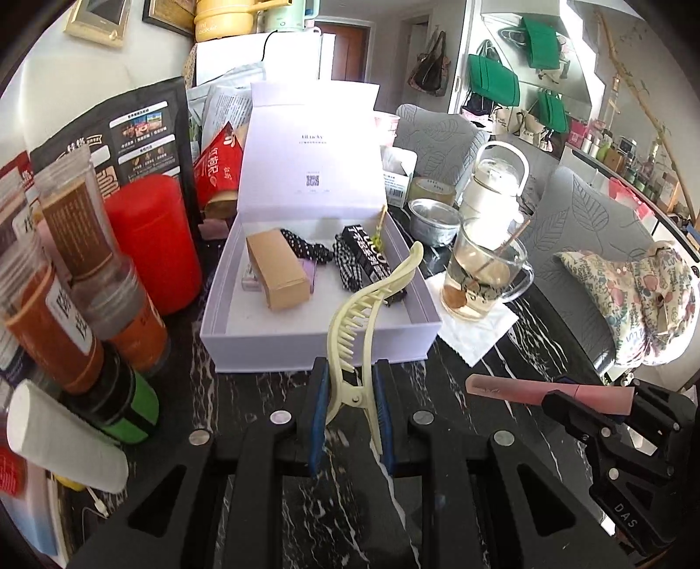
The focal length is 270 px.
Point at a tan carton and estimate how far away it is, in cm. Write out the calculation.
Pixel: (275, 274)
Opposite edges: (258, 276), (297, 260)
Size in the image = √((297 - 258)² + (276 - 260)²) = 42 px
Real size ≈ 4.5 cm
Depth = focal length × real size / size in the image = 270 × 4.5 / 42 = 28.9 cm
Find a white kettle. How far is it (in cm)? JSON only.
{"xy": [494, 183], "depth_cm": 35.3}
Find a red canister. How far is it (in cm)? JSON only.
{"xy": [152, 244], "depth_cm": 21.6}
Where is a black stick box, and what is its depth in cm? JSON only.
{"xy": [369, 258], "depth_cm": 32.7}
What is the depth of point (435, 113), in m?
0.724
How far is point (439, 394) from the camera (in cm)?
25.0
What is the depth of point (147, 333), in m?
0.204
